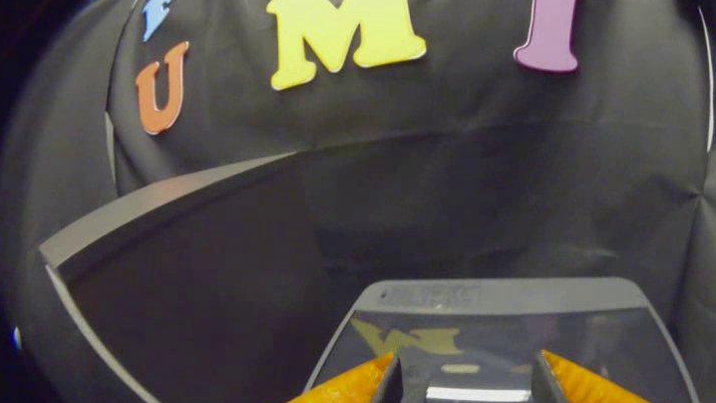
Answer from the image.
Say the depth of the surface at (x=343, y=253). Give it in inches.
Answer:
Its depth is about 33.9 inches.
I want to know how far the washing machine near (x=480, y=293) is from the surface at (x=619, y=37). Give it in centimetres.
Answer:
roughly 68.4 centimetres
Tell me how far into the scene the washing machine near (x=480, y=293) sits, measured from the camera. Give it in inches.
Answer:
12.9 inches or so.
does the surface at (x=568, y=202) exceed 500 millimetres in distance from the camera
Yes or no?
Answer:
Yes
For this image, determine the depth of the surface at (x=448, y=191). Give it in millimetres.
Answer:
Looks like 715 millimetres.
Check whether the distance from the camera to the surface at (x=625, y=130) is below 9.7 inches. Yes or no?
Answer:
No
